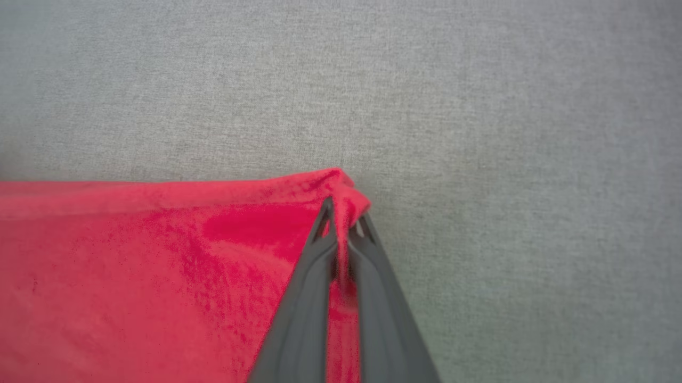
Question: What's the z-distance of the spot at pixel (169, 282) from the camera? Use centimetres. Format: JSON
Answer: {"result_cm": 15.2}

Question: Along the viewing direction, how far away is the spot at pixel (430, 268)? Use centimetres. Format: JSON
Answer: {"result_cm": 13.4}

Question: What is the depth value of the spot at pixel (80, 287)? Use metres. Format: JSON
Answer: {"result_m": 0.161}

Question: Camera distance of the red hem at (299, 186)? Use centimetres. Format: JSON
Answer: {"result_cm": 14.6}

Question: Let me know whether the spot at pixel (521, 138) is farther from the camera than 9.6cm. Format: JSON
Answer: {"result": true}

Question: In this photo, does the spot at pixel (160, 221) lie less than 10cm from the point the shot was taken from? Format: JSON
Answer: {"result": false}

